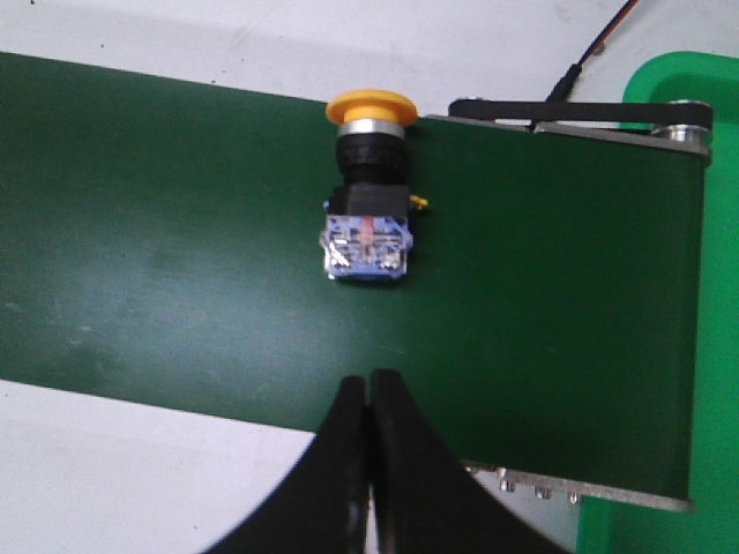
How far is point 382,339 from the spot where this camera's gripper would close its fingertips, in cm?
12.1

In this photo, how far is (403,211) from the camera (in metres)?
0.23

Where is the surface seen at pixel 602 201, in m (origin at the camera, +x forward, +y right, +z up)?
(0.248, 0.099, 0.028)

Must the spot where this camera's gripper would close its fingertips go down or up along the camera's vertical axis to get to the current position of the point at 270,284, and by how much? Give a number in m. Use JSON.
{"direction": "up", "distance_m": 0.023}

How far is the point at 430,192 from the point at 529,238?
0.05 meters

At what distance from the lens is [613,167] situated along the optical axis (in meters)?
0.25

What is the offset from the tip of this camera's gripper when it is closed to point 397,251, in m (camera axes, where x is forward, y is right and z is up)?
(0.115, 0.009, 0.038)

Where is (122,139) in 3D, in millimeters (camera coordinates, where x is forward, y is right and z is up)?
(252, -111, 56)

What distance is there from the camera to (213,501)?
29.5 centimetres

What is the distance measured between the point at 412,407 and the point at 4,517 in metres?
0.30

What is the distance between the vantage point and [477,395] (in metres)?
0.23

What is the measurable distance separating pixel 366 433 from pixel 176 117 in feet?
0.68

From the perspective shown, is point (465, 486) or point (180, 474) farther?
point (180, 474)

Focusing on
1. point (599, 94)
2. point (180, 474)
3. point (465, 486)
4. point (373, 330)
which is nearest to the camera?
point (465, 486)

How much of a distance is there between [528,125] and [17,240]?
9.15 inches

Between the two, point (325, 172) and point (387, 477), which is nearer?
point (387, 477)

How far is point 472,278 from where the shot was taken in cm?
24.2

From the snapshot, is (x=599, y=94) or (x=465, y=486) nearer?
(x=465, y=486)

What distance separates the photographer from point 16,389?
12.02 inches

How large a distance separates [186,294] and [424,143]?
0.12m

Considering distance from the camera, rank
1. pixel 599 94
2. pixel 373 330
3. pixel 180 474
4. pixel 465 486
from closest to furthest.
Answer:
pixel 465 486 < pixel 373 330 < pixel 180 474 < pixel 599 94

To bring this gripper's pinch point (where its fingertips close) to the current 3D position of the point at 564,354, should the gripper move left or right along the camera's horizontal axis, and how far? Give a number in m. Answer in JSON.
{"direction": "right", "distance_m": 0.079}

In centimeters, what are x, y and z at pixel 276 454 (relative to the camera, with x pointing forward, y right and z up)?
(29.9, -5.1, -10.0)

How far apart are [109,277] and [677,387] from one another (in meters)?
0.24

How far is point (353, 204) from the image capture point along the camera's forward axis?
23.2cm

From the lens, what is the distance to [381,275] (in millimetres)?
235

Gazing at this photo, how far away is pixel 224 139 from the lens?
0.826ft
